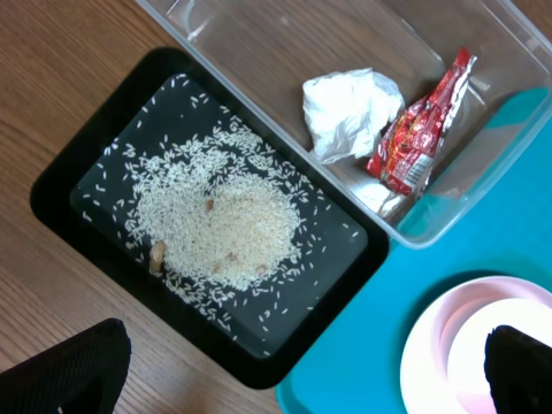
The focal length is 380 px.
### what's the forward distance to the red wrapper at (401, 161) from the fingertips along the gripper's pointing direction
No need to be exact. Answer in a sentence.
Measured along the approach axis, the fingertips are short of the red wrapper at (401, 161) by 24 cm.

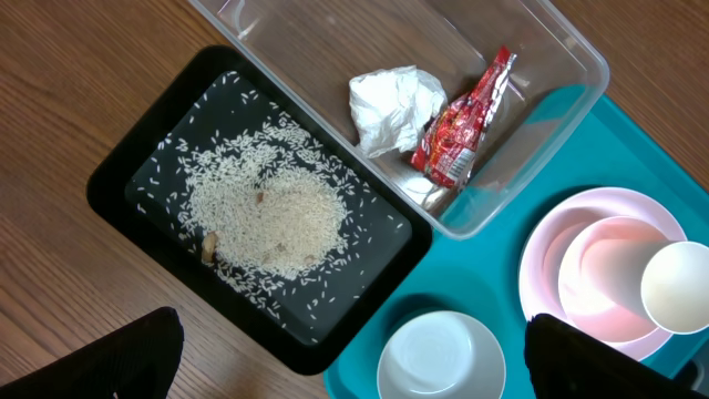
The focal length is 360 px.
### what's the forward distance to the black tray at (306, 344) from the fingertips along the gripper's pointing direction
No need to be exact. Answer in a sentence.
Measured along the approach axis, the fingertips are short of the black tray at (306, 344) by 19 cm.

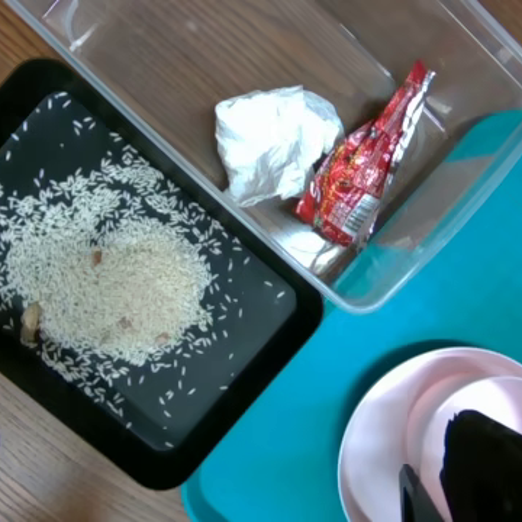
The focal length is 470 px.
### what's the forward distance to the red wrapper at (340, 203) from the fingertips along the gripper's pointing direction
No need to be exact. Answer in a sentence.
Measured along the approach axis, the fingertips are short of the red wrapper at (340, 203) by 25 cm.

